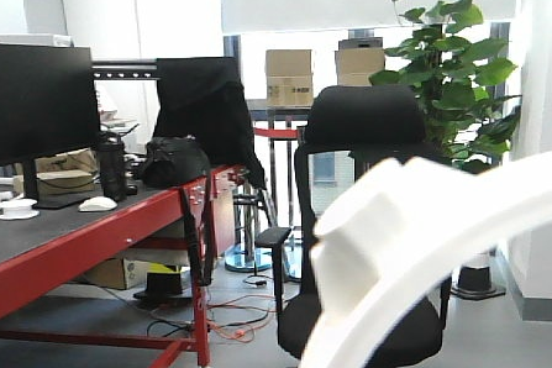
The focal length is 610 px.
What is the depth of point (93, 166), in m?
2.26
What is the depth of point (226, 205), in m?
2.51
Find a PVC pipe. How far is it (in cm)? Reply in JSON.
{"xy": [337, 364], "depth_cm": 7.9}
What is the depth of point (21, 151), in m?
1.71
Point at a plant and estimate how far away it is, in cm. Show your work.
Pixel: (455, 54)
Edges: (412, 31), (514, 133)
Span in the image = sqrt((514 - 412)^2 + (133 - 31)^2) = 144 px
Physical span: about 68.5 cm
Depth = focal length * physical span / span in the image = 610 * 68.5 / 144 = 290.2 cm
